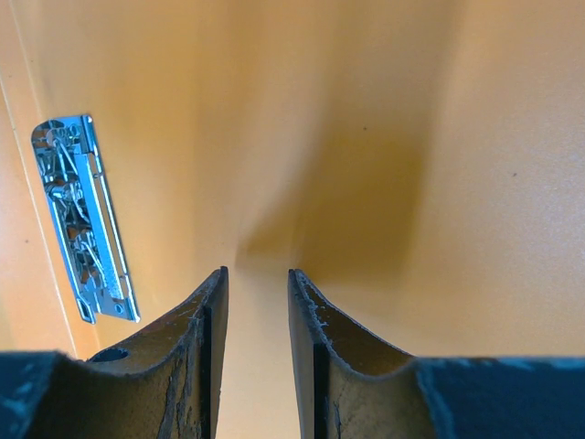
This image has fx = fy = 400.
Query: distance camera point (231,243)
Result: I'd say 15.9 centimeters.
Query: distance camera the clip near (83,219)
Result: I'd say 17.9 centimeters.
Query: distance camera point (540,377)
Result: I'd say 3.4 centimeters.
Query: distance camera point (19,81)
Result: I'd say 17.4 centimeters.
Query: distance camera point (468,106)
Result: I'd say 11.5 centimeters.
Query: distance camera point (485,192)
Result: I'd say 12.0 centimeters.
